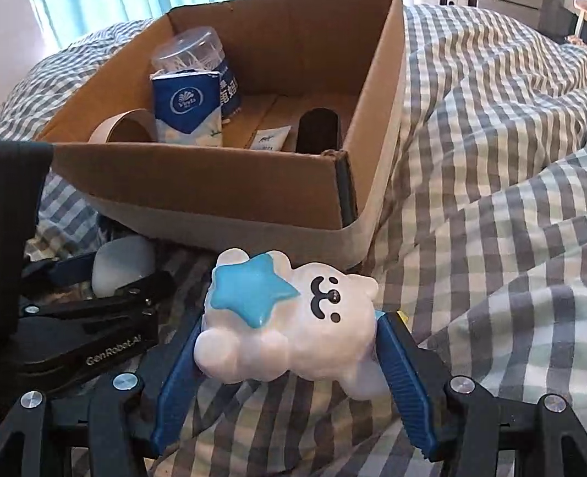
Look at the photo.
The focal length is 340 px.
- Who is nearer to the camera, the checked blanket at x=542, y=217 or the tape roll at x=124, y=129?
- The checked blanket
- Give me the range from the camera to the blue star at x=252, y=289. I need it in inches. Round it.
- 4 inches
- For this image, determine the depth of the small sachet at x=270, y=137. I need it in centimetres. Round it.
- 27 centimetres
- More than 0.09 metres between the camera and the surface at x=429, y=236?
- Yep
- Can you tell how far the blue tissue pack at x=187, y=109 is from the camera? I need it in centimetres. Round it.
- 24 centimetres
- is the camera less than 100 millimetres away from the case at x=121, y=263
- Nope
